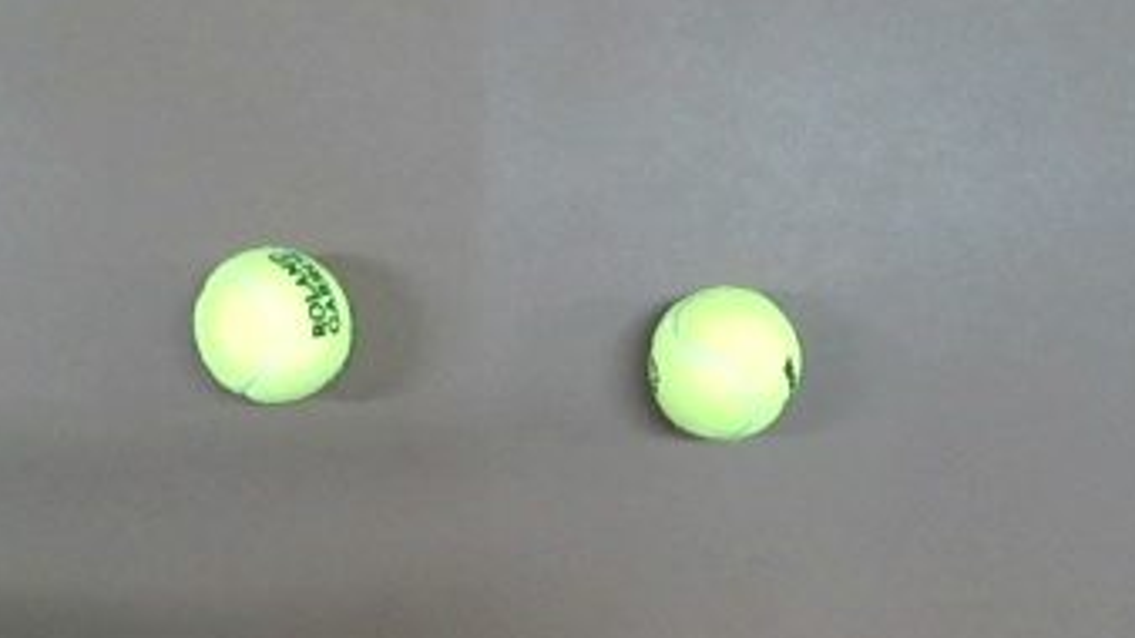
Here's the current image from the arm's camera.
the yellow-green tennis ball at <727, 360> broader than 20 cm
(a) Yes (b) No
b

